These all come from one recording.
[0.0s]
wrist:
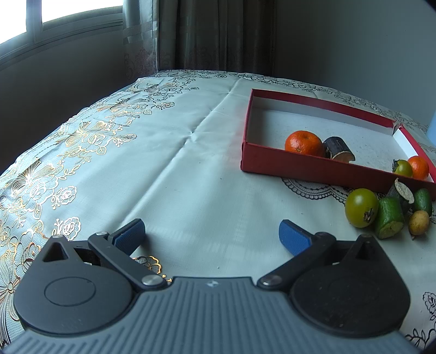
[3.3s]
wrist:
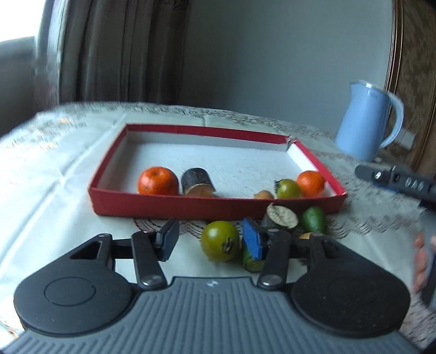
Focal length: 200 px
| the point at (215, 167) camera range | 12.1 inches |
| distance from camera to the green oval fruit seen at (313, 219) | 7.9 inches |
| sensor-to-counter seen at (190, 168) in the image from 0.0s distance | 8.4 inches |
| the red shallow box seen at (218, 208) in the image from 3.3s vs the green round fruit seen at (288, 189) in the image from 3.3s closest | The red shallow box |
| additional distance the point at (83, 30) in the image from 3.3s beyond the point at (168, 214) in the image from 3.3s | 11.2 inches |
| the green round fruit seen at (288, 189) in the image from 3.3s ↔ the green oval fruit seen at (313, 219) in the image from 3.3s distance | 2.0 inches |
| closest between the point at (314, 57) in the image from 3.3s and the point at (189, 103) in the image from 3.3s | The point at (314, 57) in the image from 3.3s |
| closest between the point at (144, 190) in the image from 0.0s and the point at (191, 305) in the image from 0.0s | The point at (191, 305) in the image from 0.0s |
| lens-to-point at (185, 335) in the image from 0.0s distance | 1.5 inches |
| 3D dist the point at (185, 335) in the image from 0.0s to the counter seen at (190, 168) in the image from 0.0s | 7.2 inches |
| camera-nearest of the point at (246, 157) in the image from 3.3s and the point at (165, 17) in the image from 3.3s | The point at (246, 157) in the image from 3.3s |
